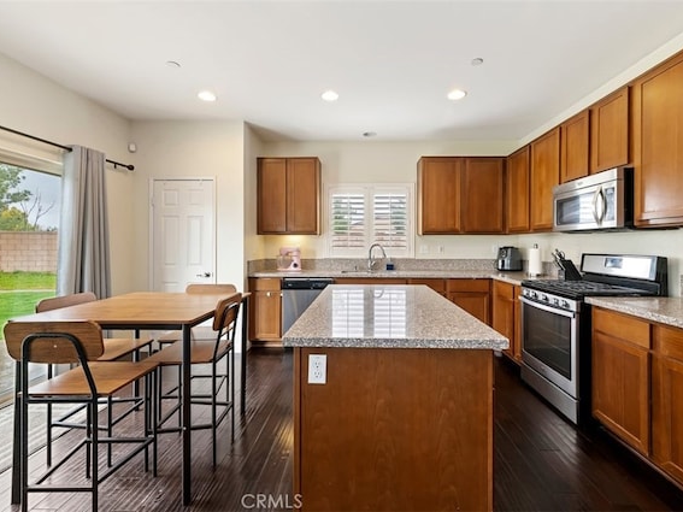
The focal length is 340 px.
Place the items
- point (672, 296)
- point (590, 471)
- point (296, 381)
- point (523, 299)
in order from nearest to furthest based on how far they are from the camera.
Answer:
point (296, 381) < point (590, 471) < point (672, 296) < point (523, 299)

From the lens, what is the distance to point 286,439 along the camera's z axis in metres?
2.25

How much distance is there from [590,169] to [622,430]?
75.4 inches

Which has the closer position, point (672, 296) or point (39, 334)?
point (39, 334)

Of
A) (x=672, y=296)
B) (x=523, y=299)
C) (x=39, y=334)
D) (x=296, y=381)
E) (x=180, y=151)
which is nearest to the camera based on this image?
(x=296, y=381)

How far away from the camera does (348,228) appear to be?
4.74 meters

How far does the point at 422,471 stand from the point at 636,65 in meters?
3.26

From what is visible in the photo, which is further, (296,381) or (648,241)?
(648,241)

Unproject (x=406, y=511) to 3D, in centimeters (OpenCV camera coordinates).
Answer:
(24, 94, 125)

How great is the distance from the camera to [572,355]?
231 cm

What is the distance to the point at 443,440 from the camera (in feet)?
4.13

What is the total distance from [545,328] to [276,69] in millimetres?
3017

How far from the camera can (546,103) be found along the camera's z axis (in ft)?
10.8

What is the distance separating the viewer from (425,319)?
4.97ft

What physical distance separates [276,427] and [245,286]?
77.9 inches

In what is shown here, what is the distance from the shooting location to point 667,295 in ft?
7.52

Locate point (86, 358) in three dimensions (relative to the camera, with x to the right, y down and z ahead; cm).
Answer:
(-113, 45, 157)

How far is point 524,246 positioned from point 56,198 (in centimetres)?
516

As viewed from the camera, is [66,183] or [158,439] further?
[66,183]

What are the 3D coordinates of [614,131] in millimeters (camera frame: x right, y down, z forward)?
(2009, -910, 2409)

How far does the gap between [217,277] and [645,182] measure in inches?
158

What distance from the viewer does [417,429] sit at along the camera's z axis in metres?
1.27

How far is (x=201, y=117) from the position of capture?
3936mm
